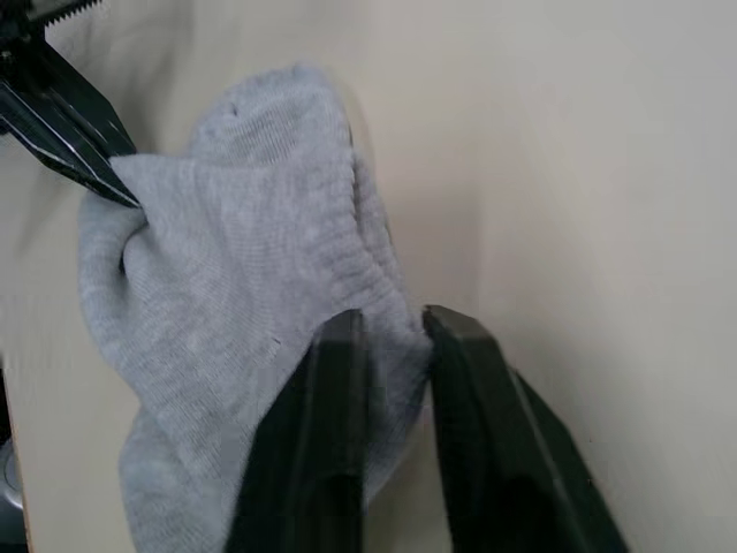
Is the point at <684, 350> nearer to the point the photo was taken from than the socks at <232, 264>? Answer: yes
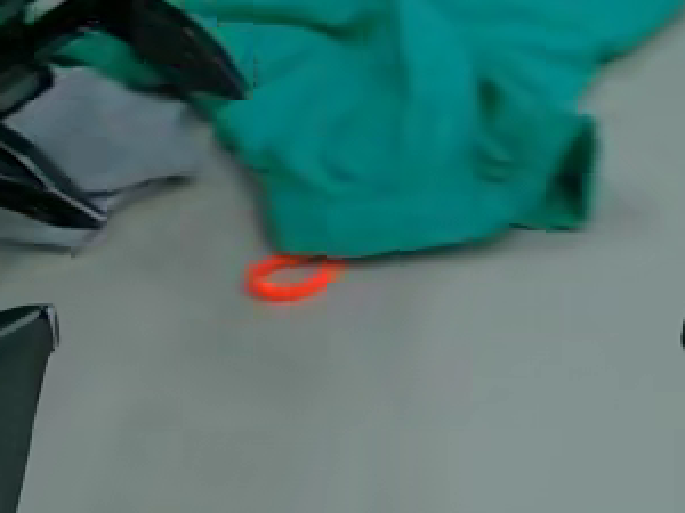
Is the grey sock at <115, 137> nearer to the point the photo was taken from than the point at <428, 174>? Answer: no
